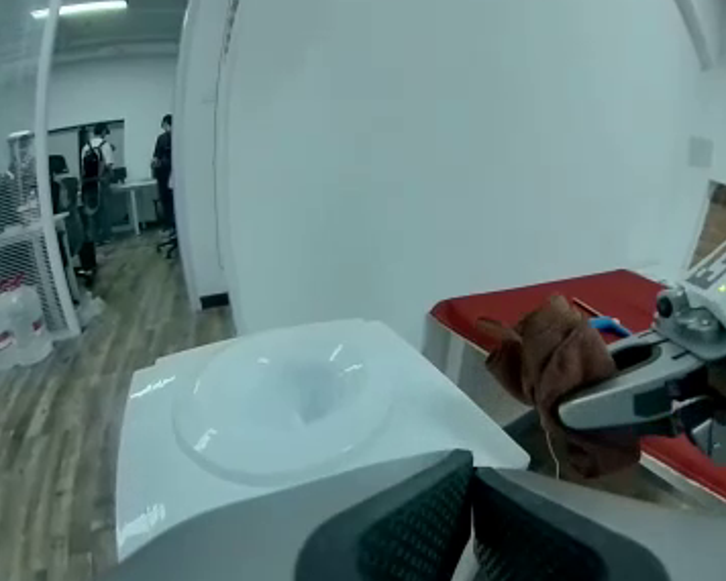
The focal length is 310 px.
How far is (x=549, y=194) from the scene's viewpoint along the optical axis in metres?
0.72

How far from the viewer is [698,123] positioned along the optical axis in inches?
41.33

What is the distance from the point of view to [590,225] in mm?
858

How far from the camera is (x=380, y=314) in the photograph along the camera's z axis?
630 millimetres

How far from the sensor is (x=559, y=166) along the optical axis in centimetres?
70.0

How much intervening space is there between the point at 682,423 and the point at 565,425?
0.09 metres

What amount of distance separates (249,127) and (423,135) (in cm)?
28.7

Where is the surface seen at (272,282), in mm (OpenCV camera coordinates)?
(-145, -14, 516)

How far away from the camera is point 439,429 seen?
0.743ft

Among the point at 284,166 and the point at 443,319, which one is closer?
the point at 284,166

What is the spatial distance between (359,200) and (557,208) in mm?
602

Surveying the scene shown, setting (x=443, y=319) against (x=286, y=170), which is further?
(x=443, y=319)

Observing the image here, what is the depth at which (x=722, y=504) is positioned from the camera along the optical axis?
0.15 m

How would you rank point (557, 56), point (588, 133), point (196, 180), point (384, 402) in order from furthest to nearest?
point (196, 180), point (588, 133), point (557, 56), point (384, 402)

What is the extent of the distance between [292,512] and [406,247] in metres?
0.56

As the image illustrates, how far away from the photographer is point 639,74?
0.70m

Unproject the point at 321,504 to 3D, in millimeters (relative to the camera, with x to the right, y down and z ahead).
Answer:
(-13, 51, 68)

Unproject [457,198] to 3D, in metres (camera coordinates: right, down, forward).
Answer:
(0.186, -0.194, 0.609)

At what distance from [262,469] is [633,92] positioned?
54.30 inches

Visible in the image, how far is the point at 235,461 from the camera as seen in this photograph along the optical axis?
185 millimetres

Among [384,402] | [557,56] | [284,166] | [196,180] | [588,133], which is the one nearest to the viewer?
[384,402]

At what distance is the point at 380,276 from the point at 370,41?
15.73 inches

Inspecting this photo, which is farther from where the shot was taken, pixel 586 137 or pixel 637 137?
pixel 637 137
